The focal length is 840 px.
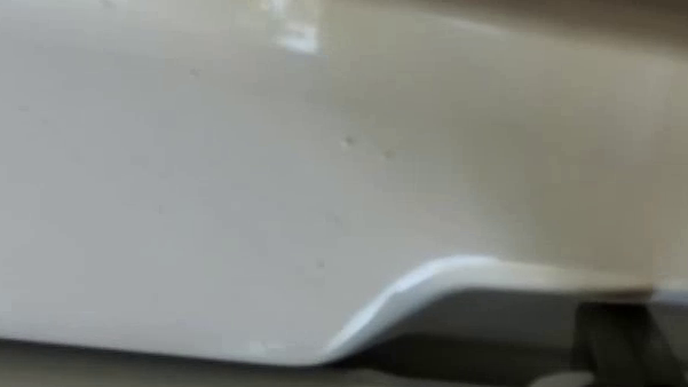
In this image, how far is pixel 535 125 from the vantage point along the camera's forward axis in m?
0.131

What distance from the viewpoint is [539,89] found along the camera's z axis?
127 mm

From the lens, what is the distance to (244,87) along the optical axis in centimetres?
13.0

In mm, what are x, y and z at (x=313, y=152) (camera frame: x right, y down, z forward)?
(-5, -6, 135)

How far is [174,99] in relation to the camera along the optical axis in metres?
0.132

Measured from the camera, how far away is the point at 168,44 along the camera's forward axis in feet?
0.416

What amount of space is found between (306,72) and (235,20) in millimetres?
12

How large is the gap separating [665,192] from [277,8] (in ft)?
0.227

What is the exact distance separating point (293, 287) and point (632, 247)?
60mm

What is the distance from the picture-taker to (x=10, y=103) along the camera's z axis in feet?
0.437

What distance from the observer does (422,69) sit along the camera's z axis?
0.126m

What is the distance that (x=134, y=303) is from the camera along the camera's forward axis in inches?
6.03

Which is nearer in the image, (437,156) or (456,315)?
(437,156)

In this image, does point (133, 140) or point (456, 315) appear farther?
point (456, 315)

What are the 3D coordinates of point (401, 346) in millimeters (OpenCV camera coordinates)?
(11, 31, 166)

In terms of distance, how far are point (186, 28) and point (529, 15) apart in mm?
49

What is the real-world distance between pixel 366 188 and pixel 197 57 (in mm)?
33

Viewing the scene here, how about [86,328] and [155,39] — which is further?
[86,328]

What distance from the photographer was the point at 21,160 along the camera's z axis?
0.454 feet

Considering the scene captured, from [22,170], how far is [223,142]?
0.032 meters

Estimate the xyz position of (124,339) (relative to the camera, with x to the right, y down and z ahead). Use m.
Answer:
(-0.039, 0.027, 0.157)
